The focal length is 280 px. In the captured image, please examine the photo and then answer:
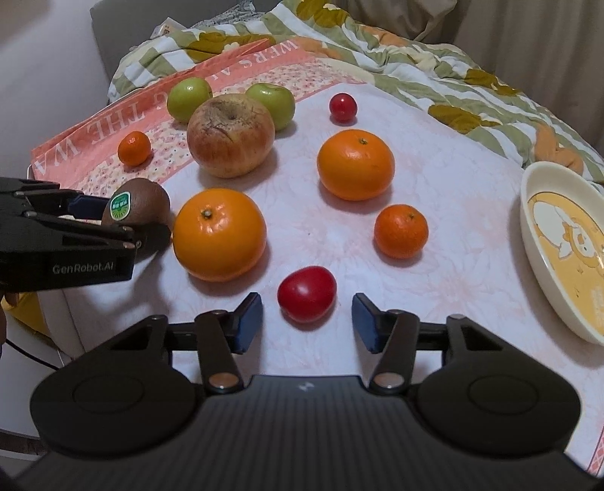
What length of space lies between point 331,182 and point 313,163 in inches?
2.02

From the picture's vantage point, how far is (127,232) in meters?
0.13

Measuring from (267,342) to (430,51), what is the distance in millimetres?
1224

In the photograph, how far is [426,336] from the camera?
0.09 meters

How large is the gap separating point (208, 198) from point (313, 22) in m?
1.08

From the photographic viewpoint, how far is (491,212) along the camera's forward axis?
8.15 inches

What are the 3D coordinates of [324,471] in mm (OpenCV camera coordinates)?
(3, 38, 32)

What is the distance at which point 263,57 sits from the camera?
402 millimetres

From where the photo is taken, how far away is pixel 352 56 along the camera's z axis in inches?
31.58

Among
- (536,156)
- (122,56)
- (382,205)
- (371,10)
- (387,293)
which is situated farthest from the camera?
(371,10)

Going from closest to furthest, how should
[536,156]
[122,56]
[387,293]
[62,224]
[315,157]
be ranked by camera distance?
1. [62,224]
2. [387,293]
3. [315,157]
4. [536,156]
5. [122,56]

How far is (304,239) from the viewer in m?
0.19

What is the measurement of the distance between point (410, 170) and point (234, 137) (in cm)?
15.2

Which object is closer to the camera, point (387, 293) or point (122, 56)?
point (387, 293)

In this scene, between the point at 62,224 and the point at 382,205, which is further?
the point at 382,205

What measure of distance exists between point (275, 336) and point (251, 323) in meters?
0.04

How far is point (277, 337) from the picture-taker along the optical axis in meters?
0.15

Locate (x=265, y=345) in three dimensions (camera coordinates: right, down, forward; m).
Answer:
(-0.023, 0.065, 0.152)

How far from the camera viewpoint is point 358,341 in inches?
5.99

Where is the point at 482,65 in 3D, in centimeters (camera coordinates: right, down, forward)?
(83.9, -78.8, 95.5)

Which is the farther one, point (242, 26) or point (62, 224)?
point (242, 26)

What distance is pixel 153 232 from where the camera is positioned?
180mm

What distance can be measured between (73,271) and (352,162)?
0.576 feet
